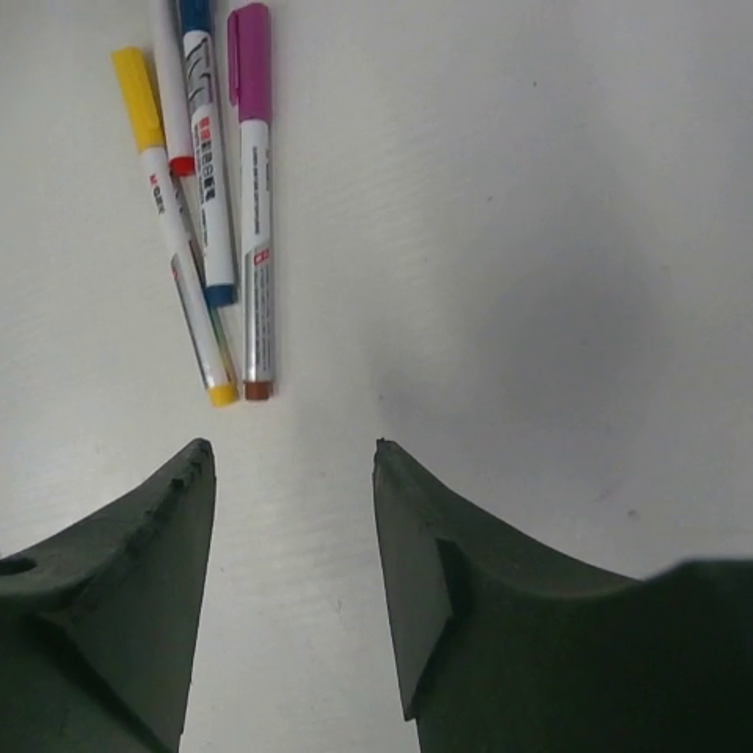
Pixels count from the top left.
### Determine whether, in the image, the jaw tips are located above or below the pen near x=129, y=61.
Below.

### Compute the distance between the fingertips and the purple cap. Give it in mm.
157 millimetres.

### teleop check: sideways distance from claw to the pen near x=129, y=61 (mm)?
62 millimetres to the left.

